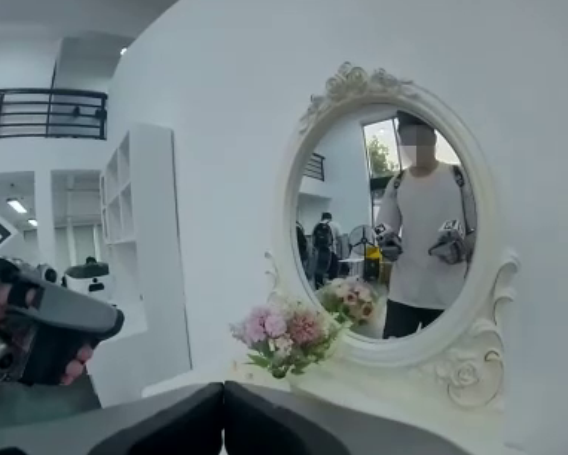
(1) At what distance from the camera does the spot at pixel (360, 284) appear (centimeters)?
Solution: approx. 61.1cm
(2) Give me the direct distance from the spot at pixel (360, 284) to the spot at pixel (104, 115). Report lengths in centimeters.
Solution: approx. 390.6cm
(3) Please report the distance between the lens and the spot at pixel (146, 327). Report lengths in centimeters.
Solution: approx. 94.5cm
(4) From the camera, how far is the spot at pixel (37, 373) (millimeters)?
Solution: approx. 88mm
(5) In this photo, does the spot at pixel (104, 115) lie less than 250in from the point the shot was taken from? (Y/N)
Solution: Y
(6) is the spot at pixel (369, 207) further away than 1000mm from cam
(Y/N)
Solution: N
